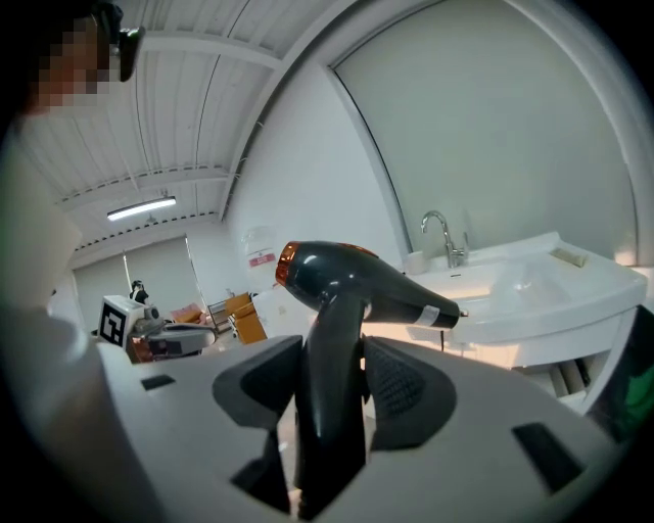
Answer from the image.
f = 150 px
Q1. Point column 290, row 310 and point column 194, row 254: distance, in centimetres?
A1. 351.0 centimeters

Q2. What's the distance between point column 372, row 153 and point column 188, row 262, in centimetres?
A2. 415.7 centimeters

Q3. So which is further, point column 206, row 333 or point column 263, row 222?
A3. point column 263, row 222

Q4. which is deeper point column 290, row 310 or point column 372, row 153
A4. point column 290, row 310

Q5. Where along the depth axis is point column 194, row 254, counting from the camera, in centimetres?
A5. 295.7 centimeters

